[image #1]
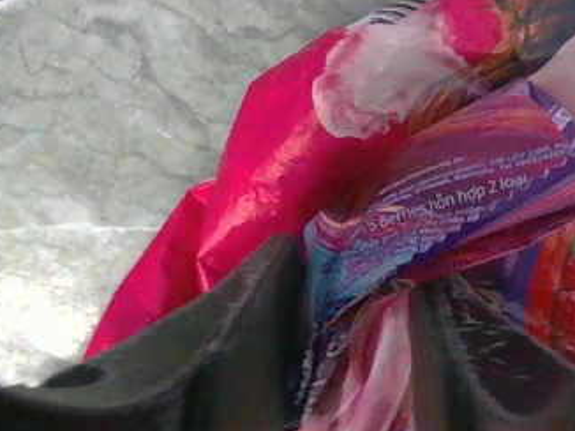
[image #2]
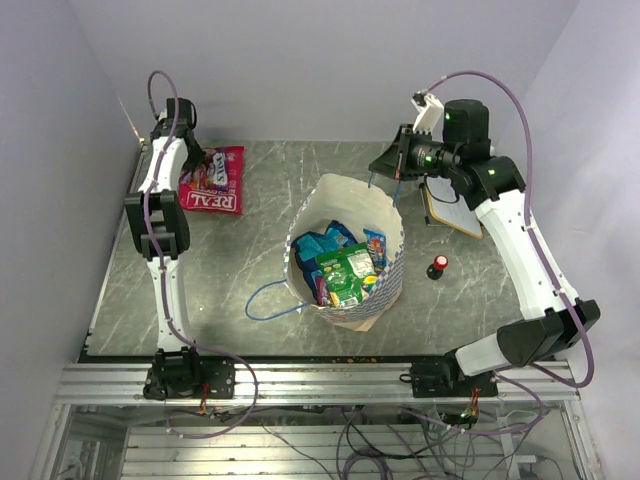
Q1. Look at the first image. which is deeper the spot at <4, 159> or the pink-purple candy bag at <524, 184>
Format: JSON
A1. {"estimate": "spot at <4, 159>"}

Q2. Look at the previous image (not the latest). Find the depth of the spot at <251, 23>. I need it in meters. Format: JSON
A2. {"estimate_m": 0.206}

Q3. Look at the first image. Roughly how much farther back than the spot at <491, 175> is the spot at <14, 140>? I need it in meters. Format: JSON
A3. {"estimate_m": 0.085}

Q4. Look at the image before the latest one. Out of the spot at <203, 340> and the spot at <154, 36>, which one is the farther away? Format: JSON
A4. {"estimate": "spot at <154, 36>"}

